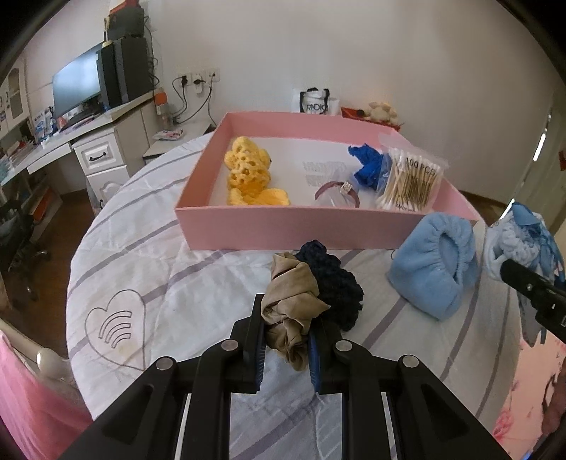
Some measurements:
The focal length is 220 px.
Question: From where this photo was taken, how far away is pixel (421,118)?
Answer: Close to 119.8 cm.

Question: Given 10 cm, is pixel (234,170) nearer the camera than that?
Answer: No

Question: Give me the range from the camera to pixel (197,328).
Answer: 14.3 cm, roughly.

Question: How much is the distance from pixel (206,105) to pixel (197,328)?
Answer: I'd say 144.5 cm.

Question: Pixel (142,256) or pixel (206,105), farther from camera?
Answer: That's pixel (206,105).

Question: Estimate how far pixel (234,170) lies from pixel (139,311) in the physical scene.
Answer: Roughly 15.0 cm in a straight line.

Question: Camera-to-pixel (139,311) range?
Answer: Close to 14.4 cm.

